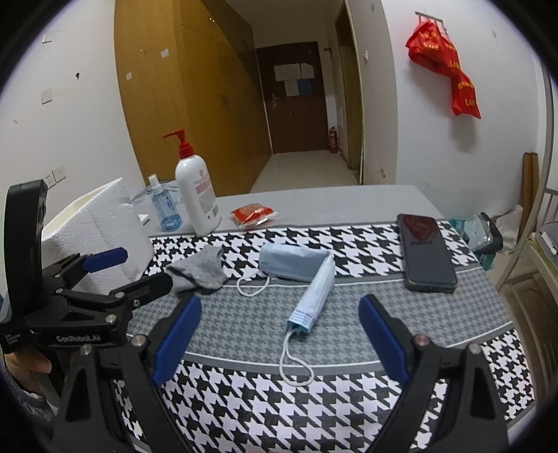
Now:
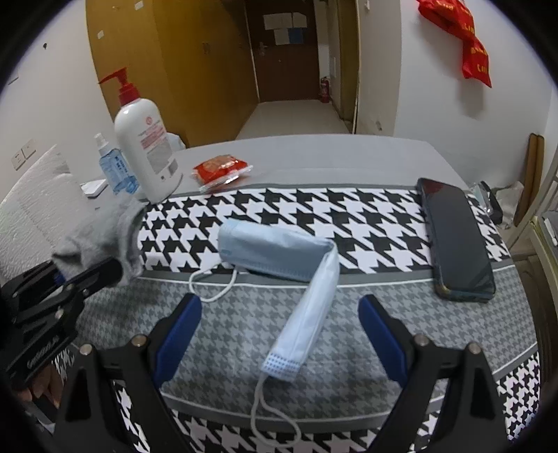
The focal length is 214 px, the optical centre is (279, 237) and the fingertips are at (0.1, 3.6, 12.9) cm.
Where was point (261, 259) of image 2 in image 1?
[287, 267]
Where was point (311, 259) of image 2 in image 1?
[318, 263]
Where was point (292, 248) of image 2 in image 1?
[307, 256]
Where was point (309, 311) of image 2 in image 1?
[317, 286]
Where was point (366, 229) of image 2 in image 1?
[356, 251]
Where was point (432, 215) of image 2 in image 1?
[404, 239]
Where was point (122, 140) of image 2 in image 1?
[182, 186]
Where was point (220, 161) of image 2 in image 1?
[253, 208]
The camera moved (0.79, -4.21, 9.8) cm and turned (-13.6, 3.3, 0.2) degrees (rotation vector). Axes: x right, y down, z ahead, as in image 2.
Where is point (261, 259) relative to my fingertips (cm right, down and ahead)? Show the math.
Match in image 1: (287, 267)
Lens distortion: small
Corrected for the turn = (287, 267) rotated by (13.6, -3.3, -0.2) degrees = (275, 216)
Shift in y = 216 − 259 = -43 px
Pixels from centre = 216 − 237 = -21 px
Depth = (focal length × move down − pixels from centre × move ahead) / shift = (214 × (-4.21) − (-21) × 9.8) / (-43) = (-900.94 − (-205.8)) / (-43) = -695.14 / (-43) = 16.2 cm
Right of the camera = (x − centre x) × depth / focal length = (261 − 279) × 16.2 / 214 = -1.4 cm
Down from the camera = (y − centre y) × depth / focal length = (259 − 237) × 16.2 / 214 = 1.7 cm
From the fingertips = (right, down, depth) − fingertips = (-1.4, 1.7, 16.2) − (0.1, 3.6, 12.9) = (-1.5, -1.9, 3.3) cm
Would the fingertips close on that exact spot? no
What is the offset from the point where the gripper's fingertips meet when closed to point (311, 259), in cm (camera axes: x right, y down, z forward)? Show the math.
Match in image 1: (318, 263)
Lens distortion: small
Corrected for the turn = (318, 263) rotated by (13.6, -3.3, -0.2) degrees = (305, 212)
Shift in y = 212 − 259 = -47 px
Pixels from centre = 212 − 237 = -25 px
Depth = (focal length × move down − pixels from centre × move ahead) / shift = (214 × (-4.21) − (-25) × 9.8) / (-47) = (-900.94 − (-245)) / (-47) = -655.94 / (-47) = 14.0 cm
Right of the camera = (x − centre x) × depth / focal length = (311 − 279) × 14.0 / 214 = 2.1 cm
Down from the camera = (y − centre y) × depth / focal length = (259 − 237) × 14.0 / 214 = 1.4 cm
From the fingertips = (right, down, depth) − fingertips = (2.1, 1.4, 14.0) − (0.1, 3.6, 12.9) = (2.0, -2.2, 1.1) cm
Would the fingertips close on that exact spot? no
